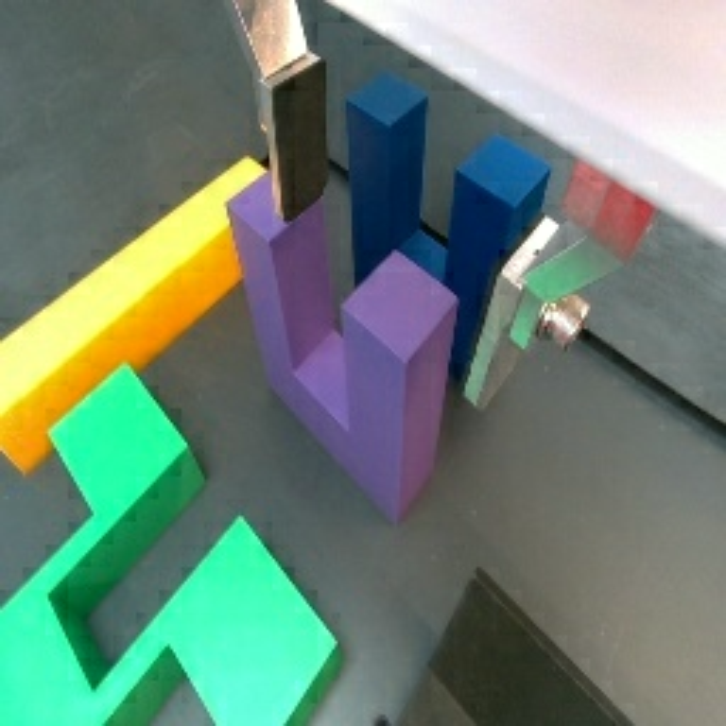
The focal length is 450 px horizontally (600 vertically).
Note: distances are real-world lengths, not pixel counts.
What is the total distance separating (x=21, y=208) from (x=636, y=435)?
383 mm

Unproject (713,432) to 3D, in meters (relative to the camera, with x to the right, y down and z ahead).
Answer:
(0.197, 0.027, 0.242)

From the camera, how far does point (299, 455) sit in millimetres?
245

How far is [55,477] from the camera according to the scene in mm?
244

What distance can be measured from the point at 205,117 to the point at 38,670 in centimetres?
29.0

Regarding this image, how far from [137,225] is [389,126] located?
0.660 feet

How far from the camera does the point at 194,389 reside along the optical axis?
0.881ft

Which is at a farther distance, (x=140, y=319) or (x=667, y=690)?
(x=140, y=319)

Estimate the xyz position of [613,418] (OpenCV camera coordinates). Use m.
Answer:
(0.146, 0.022, 0.248)

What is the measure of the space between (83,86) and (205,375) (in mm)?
176

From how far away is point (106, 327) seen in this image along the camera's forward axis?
0.810 feet

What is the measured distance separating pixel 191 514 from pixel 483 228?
18.0cm

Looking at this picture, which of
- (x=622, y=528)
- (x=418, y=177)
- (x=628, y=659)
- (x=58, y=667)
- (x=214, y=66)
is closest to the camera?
(x=58, y=667)

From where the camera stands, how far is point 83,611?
205 millimetres

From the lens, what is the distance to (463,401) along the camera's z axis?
258mm

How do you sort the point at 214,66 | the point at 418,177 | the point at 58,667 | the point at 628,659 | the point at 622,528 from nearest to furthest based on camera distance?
the point at 58,667
the point at 628,659
the point at 622,528
the point at 418,177
the point at 214,66

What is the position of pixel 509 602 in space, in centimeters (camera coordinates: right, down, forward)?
(5.9, 6.8, 16.9)

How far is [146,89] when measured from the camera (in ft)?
1.05

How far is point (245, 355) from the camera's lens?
0.917 feet

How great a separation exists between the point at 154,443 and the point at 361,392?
11.0 centimetres

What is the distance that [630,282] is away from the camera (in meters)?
0.26

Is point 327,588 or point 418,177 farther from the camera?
point 418,177

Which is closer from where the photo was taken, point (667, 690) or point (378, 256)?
point (667, 690)
